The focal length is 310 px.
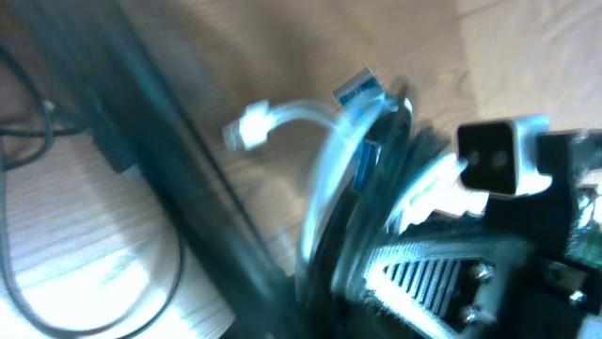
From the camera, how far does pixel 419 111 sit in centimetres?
53.5

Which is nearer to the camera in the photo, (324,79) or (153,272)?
(153,272)

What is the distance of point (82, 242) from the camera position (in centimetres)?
21.2

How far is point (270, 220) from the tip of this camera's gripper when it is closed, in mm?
226

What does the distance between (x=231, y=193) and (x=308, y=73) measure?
0.565 ft

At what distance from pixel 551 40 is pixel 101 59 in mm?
734

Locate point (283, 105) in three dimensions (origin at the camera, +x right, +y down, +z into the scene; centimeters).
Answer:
(-2.2, -7.2, 33.6)

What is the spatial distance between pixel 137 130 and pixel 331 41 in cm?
26.4

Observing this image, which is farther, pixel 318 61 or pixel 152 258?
pixel 318 61

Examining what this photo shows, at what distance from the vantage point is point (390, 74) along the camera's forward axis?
0.483 m

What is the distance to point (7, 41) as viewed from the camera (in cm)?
19.2

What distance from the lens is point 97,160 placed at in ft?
0.722

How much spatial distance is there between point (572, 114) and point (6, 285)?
33.52 inches

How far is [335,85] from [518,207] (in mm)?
278

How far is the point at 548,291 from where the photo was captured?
0.138m

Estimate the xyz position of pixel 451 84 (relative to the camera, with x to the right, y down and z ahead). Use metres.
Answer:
(0.309, -0.182, 0.634)

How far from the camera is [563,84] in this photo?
59.2 centimetres

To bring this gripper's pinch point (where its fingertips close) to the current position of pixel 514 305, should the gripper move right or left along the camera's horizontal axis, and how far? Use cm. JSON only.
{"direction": "right", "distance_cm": 10.3}

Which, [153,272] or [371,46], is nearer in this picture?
[153,272]

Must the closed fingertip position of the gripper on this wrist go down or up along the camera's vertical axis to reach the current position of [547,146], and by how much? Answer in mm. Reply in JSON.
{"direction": "up", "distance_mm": 46}

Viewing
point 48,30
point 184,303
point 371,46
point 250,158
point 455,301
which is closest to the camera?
point 455,301

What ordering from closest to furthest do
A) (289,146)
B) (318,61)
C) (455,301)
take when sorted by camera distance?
(455,301) < (289,146) < (318,61)

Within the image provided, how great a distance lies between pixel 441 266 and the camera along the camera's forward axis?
0.141 metres

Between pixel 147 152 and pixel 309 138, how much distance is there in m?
0.178

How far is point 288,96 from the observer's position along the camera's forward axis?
0.341 metres

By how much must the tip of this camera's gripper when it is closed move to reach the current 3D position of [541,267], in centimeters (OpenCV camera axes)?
(11.3, 1.2, 4.7)

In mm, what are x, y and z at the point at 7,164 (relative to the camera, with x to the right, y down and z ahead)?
(-185, -4, 189)
